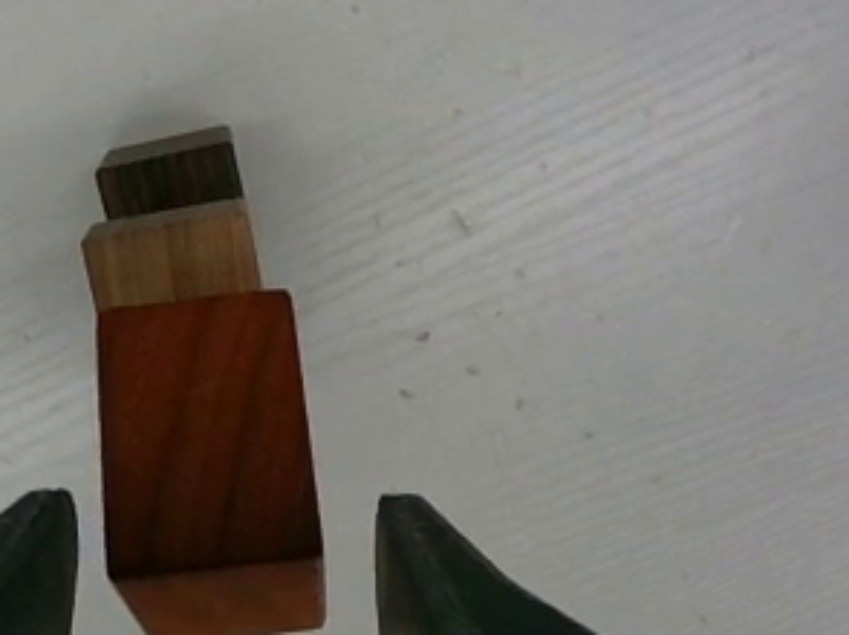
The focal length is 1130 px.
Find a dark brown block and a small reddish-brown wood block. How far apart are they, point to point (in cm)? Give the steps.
Dark brown block: at (189, 171), depth ~ 23.7 cm
Small reddish-brown wood block: at (209, 463), depth ~ 14.9 cm
Offset across the image ~ 5.6 cm
Depth offset = 23.7 - 14.9 = 8.8 cm
Distance = sqrt(offset across the image**2 + depth offset**2) = sqrt(5.6**2 + 8.8**2) = 10.4 cm
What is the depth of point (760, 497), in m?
0.302
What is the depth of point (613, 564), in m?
0.306
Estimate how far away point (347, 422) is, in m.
0.289
